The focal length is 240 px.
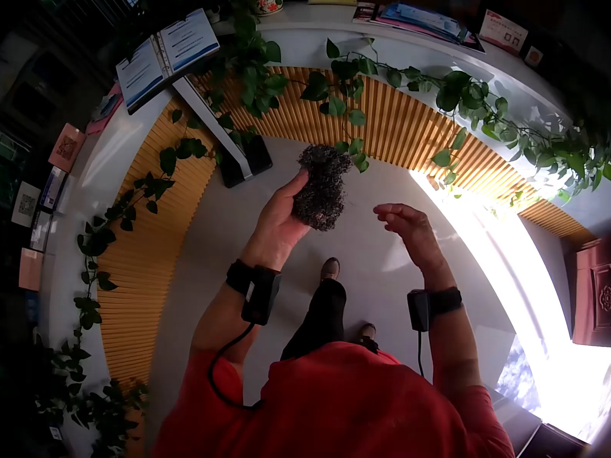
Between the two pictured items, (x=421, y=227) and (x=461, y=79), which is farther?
(x=461, y=79)

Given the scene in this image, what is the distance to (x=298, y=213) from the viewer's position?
1.002ft

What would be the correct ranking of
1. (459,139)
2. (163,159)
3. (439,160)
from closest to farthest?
(459,139), (439,160), (163,159)

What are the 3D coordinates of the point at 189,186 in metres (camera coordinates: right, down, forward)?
(-0.773, -0.280, 1.421)

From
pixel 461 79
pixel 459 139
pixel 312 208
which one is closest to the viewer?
pixel 312 208

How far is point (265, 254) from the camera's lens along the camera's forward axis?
294 mm

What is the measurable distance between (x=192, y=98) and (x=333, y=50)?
25.50 inches

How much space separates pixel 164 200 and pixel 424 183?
5.355 feet

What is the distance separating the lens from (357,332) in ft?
3.540

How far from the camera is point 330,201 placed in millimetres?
296

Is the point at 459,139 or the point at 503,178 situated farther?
the point at 503,178

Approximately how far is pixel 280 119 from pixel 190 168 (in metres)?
0.646

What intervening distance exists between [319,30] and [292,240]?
80.2cm

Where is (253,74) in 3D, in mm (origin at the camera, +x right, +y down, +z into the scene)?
(-222, -651, 820)

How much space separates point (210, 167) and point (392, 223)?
146.4 centimetres

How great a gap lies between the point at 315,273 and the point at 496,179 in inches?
44.84

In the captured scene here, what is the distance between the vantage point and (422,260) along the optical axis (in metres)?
0.346

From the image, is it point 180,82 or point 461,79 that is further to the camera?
point 180,82

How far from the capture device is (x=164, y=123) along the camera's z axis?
3.259ft

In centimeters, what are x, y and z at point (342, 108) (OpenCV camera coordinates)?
(16.0, -53.0, 93.0)

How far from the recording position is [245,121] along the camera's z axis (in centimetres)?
145.2

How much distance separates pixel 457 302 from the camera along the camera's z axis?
0.306 meters

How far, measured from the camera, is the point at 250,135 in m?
1.552
